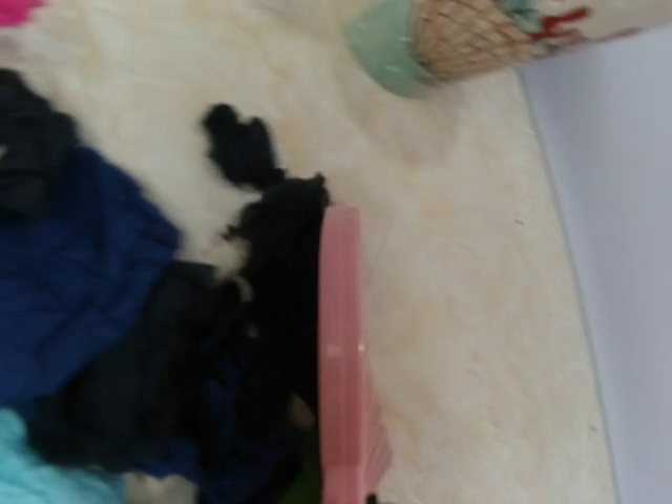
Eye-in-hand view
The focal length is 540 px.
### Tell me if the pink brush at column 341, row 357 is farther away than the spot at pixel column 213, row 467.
nope

